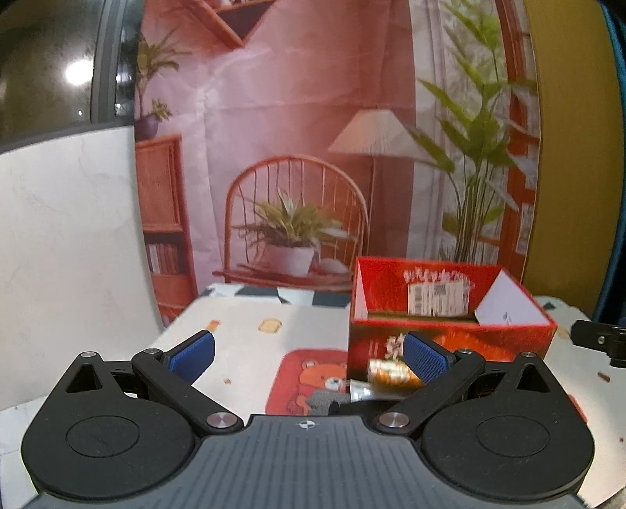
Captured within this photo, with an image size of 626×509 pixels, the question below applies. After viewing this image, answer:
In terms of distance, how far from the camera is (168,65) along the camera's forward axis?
0.66 m

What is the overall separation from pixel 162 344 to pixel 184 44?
814 millimetres

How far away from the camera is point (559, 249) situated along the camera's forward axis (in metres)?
0.59

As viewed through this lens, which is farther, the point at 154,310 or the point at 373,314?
the point at 154,310

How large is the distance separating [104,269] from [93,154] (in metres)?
0.44

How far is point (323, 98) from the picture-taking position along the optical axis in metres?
0.65

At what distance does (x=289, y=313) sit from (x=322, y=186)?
13.26 inches

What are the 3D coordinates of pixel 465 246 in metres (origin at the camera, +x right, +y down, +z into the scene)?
(0.428, -0.042, 0.724)

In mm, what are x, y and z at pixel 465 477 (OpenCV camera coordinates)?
(29, 40, 37)

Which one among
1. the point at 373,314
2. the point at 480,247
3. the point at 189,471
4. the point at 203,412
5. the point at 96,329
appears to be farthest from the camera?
the point at 96,329

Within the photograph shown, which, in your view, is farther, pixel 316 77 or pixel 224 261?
pixel 224 261

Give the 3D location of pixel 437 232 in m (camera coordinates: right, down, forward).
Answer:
(0.342, -0.078, 0.726)

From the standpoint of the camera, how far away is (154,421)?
0.05 metres

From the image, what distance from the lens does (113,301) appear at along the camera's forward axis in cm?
97.2

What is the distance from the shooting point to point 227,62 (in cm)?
64.0

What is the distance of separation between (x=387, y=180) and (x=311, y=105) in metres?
0.27

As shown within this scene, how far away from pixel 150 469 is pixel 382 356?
1.113ft

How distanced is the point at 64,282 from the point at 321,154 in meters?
1.01

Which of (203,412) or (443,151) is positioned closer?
(203,412)

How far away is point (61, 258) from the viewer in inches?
30.81

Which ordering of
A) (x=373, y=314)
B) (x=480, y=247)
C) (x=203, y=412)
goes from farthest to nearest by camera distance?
(x=480, y=247), (x=373, y=314), (x=203, y=412)

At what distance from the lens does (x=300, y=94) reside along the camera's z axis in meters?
0.65

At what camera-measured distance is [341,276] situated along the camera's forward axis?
2.673ft
